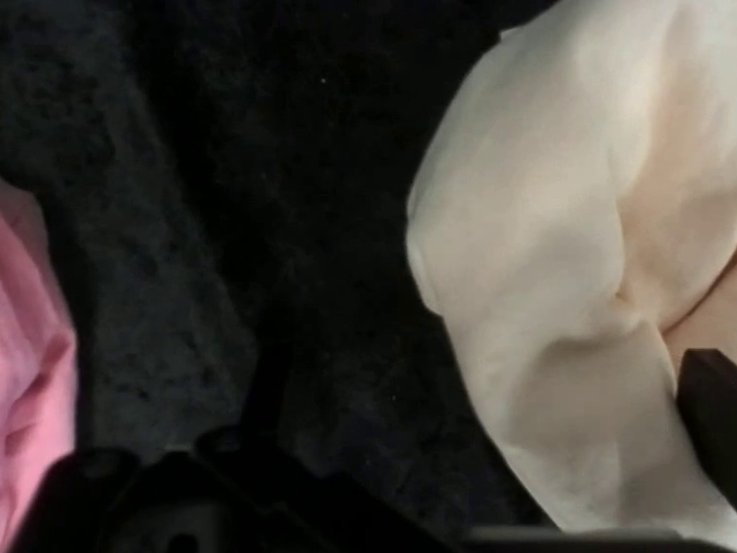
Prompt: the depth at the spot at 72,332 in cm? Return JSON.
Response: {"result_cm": 19.9}

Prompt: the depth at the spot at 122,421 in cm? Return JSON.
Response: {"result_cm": 22.1}

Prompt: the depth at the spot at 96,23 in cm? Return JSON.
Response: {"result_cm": 19.0}

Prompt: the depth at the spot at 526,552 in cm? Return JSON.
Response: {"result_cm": 9.3}

